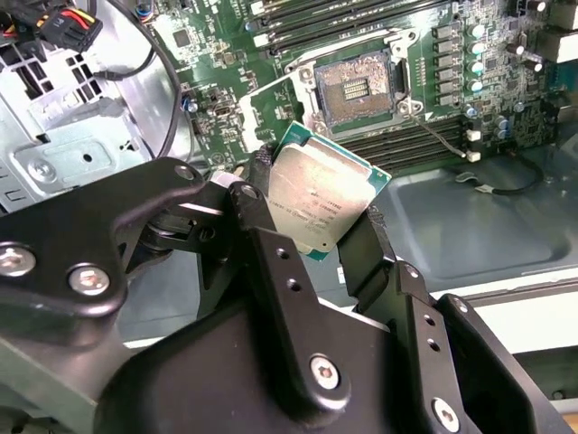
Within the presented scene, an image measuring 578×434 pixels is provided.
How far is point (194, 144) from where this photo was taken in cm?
33.7

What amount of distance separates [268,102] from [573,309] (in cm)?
25.6

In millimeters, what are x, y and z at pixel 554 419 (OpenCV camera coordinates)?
(63, 48, 84)

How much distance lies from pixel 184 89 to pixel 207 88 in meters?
0.019

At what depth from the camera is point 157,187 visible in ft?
0.314

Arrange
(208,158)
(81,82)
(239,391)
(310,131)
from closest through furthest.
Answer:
1. (239,391)
2. (310,131)
3. (81,82)
4. (208,158)

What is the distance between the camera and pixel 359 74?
28.1 cm

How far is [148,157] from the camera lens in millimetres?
250

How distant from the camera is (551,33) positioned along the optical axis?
25.1cm

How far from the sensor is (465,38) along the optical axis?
0.873ft

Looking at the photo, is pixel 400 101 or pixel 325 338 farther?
pixel 400 101

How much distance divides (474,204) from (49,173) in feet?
1.050

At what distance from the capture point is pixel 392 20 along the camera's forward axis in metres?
0.260

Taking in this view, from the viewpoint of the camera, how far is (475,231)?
0.860 feet

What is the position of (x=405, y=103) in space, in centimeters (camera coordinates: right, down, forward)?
(9.6, -9.0, 29.1)

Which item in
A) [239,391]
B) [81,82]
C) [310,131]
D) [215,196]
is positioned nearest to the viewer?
[239,391]

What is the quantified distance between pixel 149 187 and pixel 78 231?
0.026 m

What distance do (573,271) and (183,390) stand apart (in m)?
0.231

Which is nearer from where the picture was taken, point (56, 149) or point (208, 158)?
point (56, 149)

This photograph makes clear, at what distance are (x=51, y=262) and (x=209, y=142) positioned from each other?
0.883 feet

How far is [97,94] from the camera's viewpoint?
29.4 cm

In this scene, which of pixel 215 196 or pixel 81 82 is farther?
pixel 81 82

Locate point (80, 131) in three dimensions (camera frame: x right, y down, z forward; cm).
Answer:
(-13.4, -5.3, 22.9)
